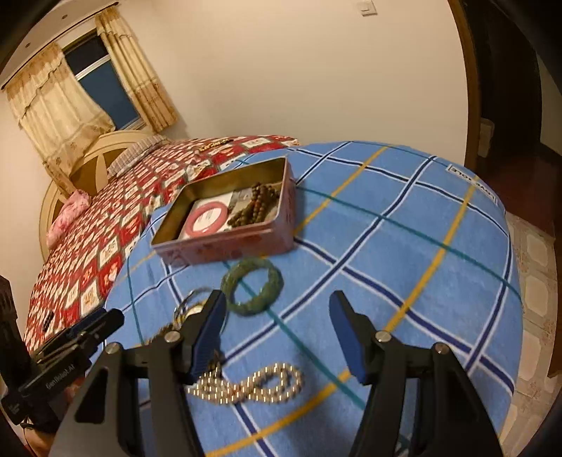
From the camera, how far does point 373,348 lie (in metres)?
0.07

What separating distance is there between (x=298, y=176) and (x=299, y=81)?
4.115ft

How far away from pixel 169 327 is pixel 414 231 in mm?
289

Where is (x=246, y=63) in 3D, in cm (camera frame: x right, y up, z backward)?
(-22.8, 139.6, -127.0)

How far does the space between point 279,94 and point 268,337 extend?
1655 millimetres

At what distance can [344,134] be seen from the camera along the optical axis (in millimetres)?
1249

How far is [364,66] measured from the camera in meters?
0.79

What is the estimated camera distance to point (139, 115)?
5.314ft

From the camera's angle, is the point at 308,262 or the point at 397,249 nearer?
the point at 397,249

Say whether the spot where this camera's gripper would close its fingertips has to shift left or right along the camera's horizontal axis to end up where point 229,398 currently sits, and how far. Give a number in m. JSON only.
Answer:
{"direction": "left", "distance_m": 0.039}

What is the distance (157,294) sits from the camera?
0.857 feet

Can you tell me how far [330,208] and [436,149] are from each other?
109.5cm

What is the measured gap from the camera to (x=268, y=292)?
0.20m

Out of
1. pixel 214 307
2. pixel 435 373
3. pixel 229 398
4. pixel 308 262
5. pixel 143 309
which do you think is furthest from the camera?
pixel 143 309

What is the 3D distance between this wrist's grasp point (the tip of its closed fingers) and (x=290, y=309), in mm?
68

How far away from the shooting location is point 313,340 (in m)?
0.16

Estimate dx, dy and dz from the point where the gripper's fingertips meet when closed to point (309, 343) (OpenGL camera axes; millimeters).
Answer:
(27, -48, -31)

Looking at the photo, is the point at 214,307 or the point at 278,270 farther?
the point at 278,270

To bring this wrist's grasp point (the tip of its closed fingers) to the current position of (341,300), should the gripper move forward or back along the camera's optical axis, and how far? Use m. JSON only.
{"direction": "back", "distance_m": 0.029}

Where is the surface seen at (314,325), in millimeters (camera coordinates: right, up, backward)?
(34, -72, -170)

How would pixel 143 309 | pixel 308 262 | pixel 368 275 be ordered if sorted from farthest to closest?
1. pixel 143 309
2. pixel 308 262
3. pixel 368 275

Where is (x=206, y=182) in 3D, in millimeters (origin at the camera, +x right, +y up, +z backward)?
(-119, 101, -355)

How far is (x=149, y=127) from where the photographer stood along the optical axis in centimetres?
169.0

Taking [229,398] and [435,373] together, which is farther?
[229,398]

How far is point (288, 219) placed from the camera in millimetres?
244

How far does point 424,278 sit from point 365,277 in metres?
0.06

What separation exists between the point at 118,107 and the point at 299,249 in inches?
96.30
